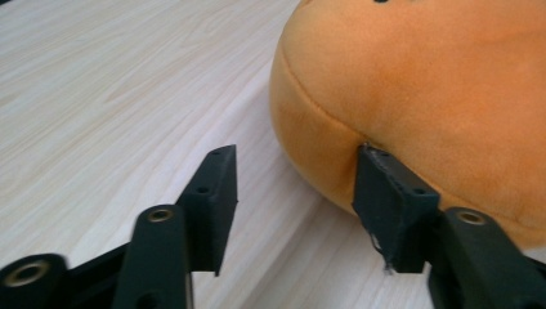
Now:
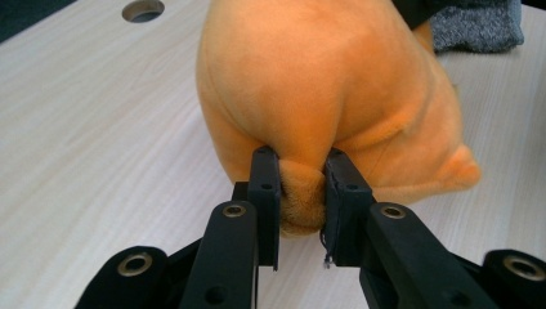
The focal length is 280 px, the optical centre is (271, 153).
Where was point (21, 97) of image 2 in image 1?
[56, 45]
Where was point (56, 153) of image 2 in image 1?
[92, 110]
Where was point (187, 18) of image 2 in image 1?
out of view
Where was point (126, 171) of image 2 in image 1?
[176, 137]
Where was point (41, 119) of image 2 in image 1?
[78, 70]
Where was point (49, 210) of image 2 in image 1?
[82, 174]
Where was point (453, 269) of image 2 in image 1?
on the gripper
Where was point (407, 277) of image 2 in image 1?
on the gripper
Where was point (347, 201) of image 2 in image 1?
on the gripper
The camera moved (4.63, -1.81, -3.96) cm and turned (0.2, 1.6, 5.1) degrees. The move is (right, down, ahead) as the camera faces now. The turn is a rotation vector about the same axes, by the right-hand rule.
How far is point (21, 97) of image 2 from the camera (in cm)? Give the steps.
Match in image 1: (56, 45)
Lens distortion: small
Without the rotation = (56, 45) rotated by (-0.2, -1.6, -5.1) degrees = (35, 64)
Parallax in y = 64 − 97 = -33 px
Pixels from centre = 64 − 153 = -89 px
Depth = (focal length × move down − pixels from centre × move ahead) ÷ parallax = (280 × (-1.81) − (-89) × (-3.96)) ÷ (-33) = (-506.8 − 352.44) ÷ (-33) = -859.24 ÷ (-33) = 26.0 cm
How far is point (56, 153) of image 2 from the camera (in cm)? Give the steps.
Match in image 1: (92, 110)
Lens distortion: small
Without the rotation = (92, 110) rotated by (-0.2, -1.6, -5.1) degrees = (78, 127)
Parallax in y = 127 − 153 = -26 px
Pixels from centre = 127 − 153 = -26 px
Depth = (focal length × move down − pixels from centre × move ahead) ÷ parallax = (280 × (-1.81) − (-26) × (-3.96)) ÷ (-26) = (-506.8 − 102.96) ÷ (-26) = -609.76 ÷ (-26) = 23.5 cm
